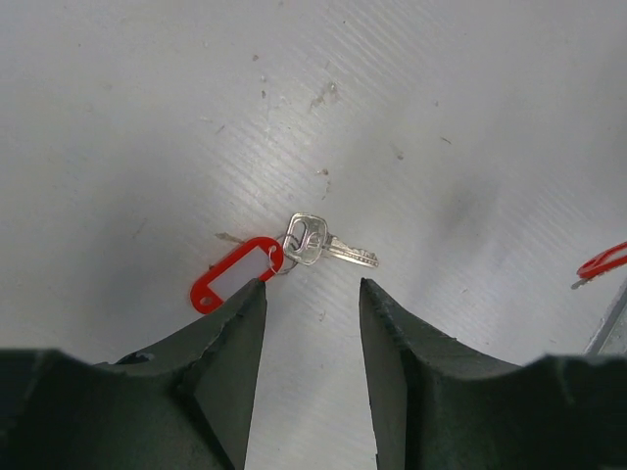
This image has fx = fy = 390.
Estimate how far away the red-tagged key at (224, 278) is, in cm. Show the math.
True size ≈ 4.8 cm
Endpoints: (191, 298), (280, 247)
Apparent size = √((280 - 191)² + (298 - 247)²) = 103 px
Depth = focal length · true size / apparent size = 390 · 4.8 / 103 = 18.2 cm
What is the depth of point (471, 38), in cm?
21.0
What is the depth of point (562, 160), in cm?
23.5
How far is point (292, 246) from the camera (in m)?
0.191
